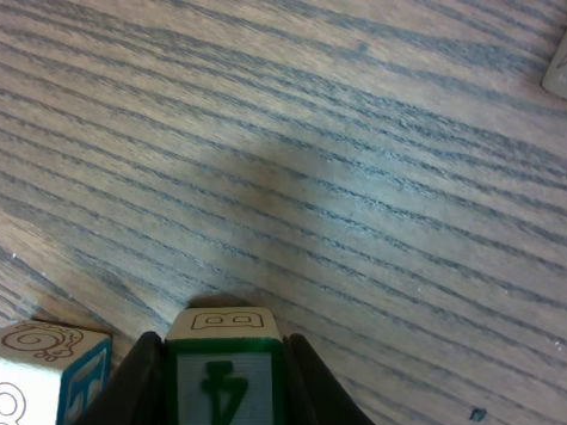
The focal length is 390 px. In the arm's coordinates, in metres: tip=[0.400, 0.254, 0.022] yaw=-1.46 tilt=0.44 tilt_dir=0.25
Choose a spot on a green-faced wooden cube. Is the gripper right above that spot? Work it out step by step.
Green-faced wooden cube: pixel (225, 394)
Going straight down, the gripper lands at: (235, 355)
Offset right in the picture ≈ -0.001 m
Offset up in the picture ≈ -0.004 m
Picture right, in the arm's axes = (cos(yaw), sin(yaw)) = (cos(-1.46), sin(-1.46)) = (0.111, -0.994)
Picture up, in the arm's axes = (-sin(yaw), cos(yaw)) = (0.994, 0.111)
Move = offset right × picture right + offset up × picture up = -0.001 × (0.111, -0.994) + (-0.004) × (0.994, 0.111) = (-0.004, 0.001) m
Target = tip + move = (0.400, 0.254) + (-0.004, 0.001) = (0.396, 0.255) m
Length of the move = √((-0.004)² + 0.001²) = 0.004 m
Lined up (within 0.02 m)? 0.004 < 0.02, so yes
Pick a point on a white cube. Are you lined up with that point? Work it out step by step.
White cube: pixel (31, 371)
Going straight down, the gripper lands at: (235, 355)
Offset right in the picture ≈ -0.052 m
Offset up in the picture ≈ -0.005 m
Picture right, in the arm's axes = (cos(yaw), sin(yaw)) = (cos(-1.46), sin(-1.46)) = (0.111, -0.994)
Picture up, in the arm's axes = (-sin(yaw), cos(yaw)) = (0.994, 0.111)
Move = offset right × picture right + offset up × picture up = -0.052 × (0.111, -0.994) + (-0.005) × (0.994, 0.111) = (-0.011, 0.051) m
Target = tip + move = (0.400, 0.254) + (-0.011, 0.051) = (0.389, 0.305) m
Length of the move = √((-0.011)² + 0.051²) = 0.052 m
Lined up (within 0.02 m)? 0.052 ≥ 0.02, so no
